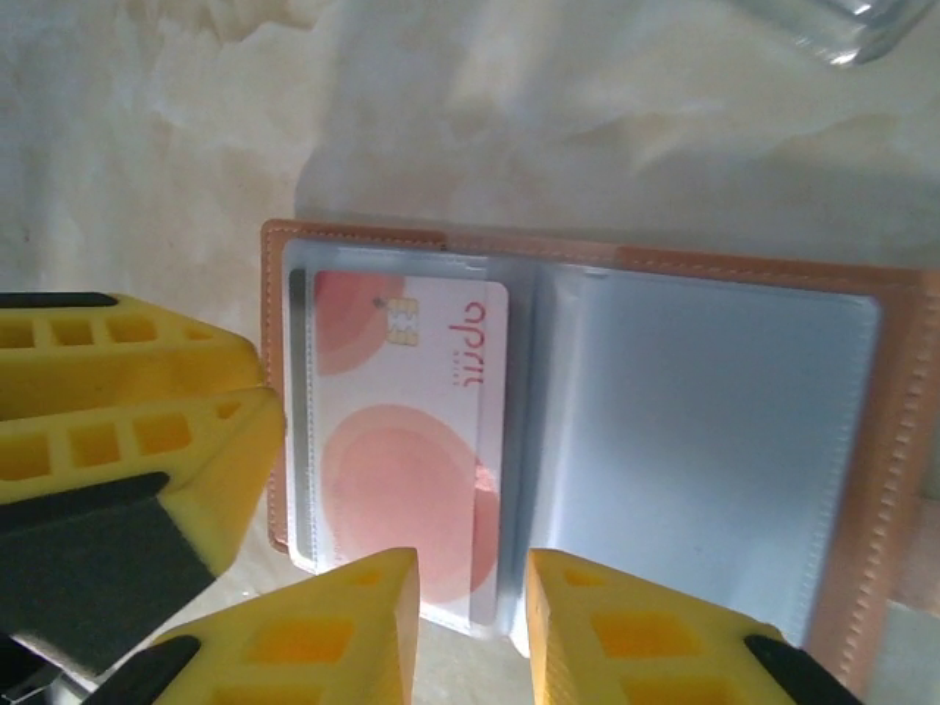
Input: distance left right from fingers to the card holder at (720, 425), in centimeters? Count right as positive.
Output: 5.0
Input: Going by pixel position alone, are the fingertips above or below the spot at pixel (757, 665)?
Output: above
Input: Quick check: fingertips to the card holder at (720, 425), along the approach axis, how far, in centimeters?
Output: 3.1
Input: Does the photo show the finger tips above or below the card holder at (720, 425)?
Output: below
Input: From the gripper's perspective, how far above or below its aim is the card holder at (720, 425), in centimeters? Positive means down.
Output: -0.9
